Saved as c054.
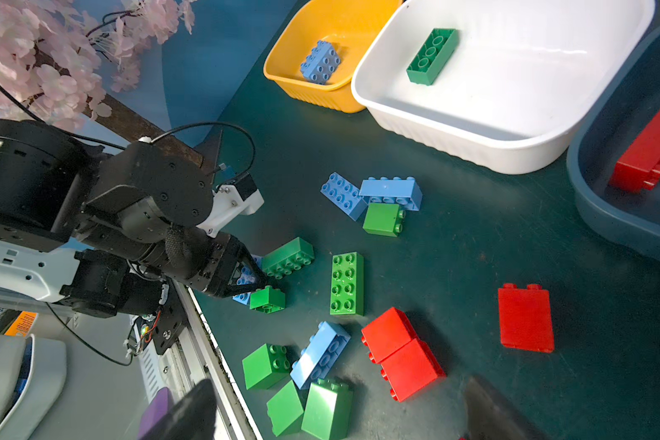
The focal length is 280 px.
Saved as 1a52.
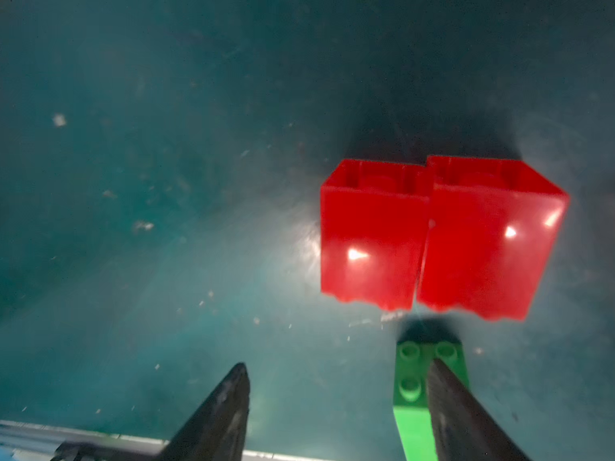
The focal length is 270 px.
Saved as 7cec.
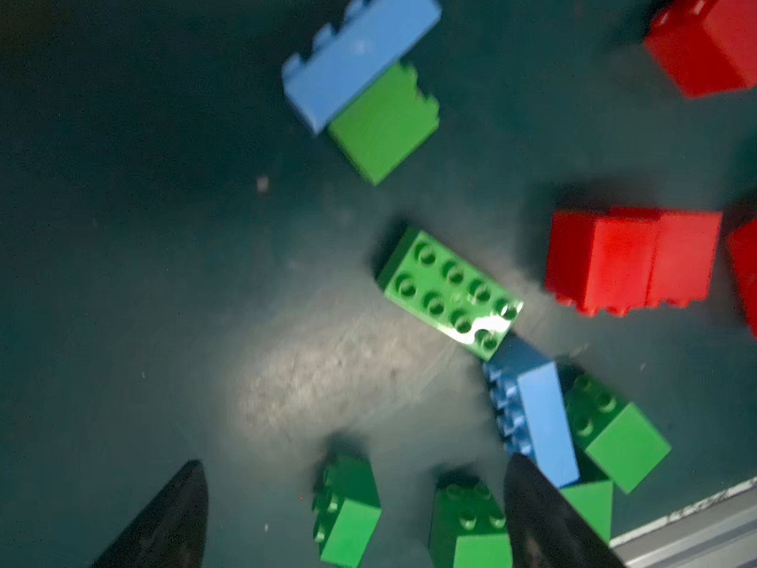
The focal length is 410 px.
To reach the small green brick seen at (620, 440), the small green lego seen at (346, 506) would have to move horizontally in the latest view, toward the right.
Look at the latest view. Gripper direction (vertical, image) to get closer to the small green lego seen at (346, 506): down.
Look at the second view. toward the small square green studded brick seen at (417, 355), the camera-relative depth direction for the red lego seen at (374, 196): farther
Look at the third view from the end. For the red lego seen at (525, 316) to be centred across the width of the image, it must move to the left.
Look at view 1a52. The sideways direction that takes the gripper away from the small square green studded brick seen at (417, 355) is left.
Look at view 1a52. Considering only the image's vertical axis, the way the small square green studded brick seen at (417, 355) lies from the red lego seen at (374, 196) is down.
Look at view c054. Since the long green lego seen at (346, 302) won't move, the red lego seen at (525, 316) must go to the left in the image to meet it.
